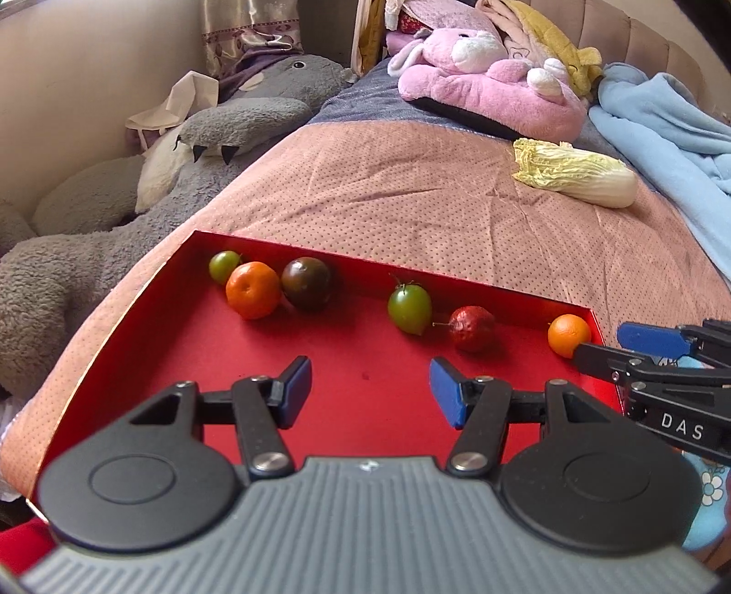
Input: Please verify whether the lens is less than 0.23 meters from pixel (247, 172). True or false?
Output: false
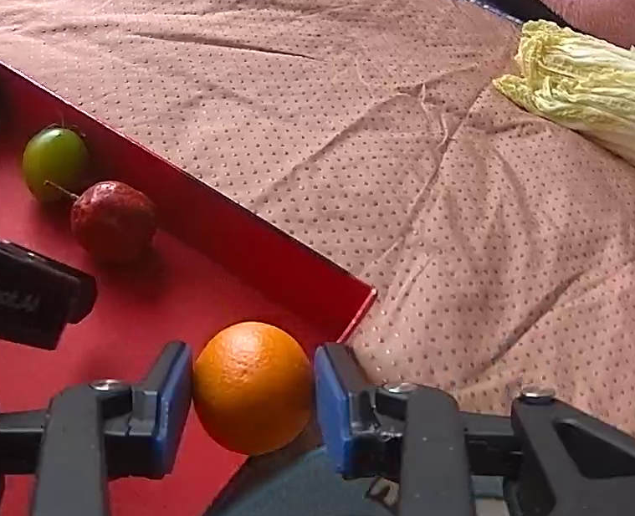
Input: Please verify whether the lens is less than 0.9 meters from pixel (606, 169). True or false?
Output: true
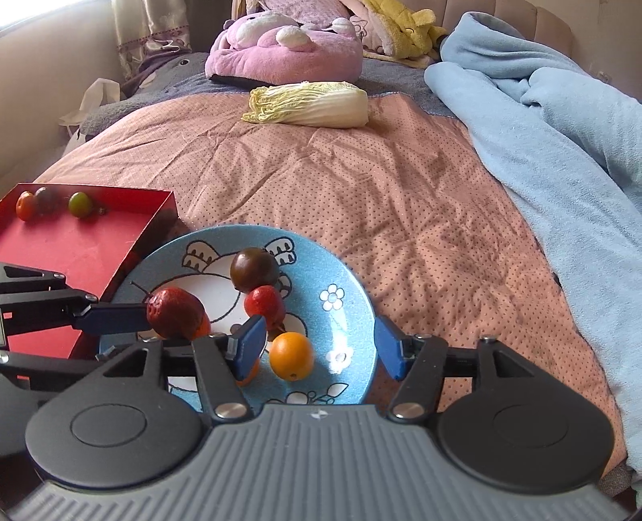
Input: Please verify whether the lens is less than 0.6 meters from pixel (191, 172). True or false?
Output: true
